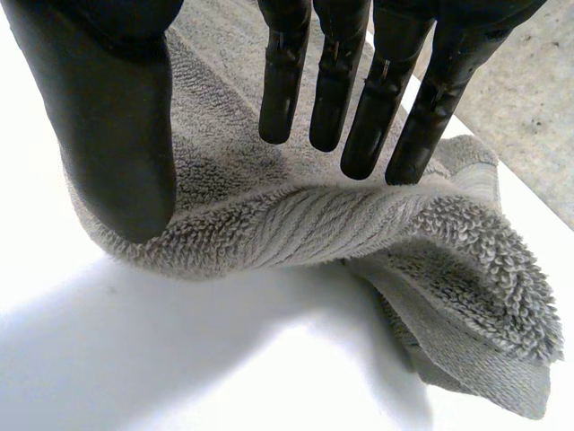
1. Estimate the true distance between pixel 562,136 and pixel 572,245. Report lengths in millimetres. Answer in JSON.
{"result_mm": 172}
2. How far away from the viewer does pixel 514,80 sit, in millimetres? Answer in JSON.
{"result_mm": 577}
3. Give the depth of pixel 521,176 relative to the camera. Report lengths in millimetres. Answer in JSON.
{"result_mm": 598}
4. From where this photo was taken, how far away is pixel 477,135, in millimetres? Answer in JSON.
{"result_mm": 628}
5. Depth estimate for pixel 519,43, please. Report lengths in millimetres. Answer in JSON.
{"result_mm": 561}
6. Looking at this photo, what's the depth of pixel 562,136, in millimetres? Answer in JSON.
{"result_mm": 552}
